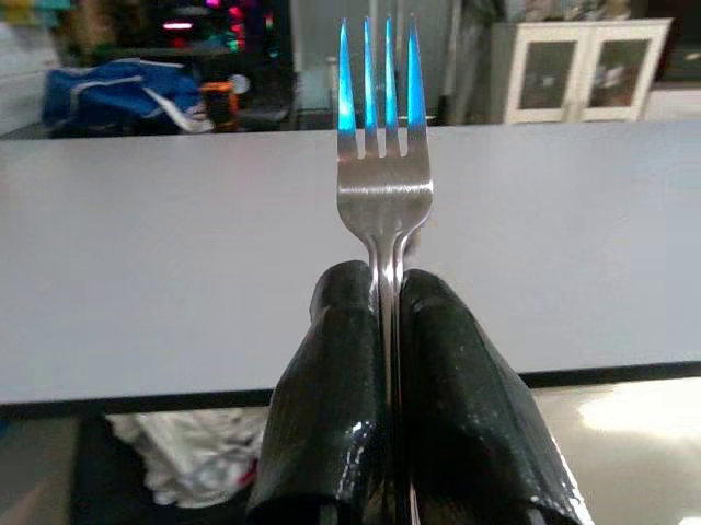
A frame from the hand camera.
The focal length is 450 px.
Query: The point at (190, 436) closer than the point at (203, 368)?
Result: No
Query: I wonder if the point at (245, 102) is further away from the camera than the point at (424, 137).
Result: Yes
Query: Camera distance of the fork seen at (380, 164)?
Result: About 4.8 in
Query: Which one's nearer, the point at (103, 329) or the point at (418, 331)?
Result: The point at (418, 331)
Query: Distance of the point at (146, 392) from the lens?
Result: About 10.2 in
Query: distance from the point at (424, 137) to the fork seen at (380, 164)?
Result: About 0.6 in
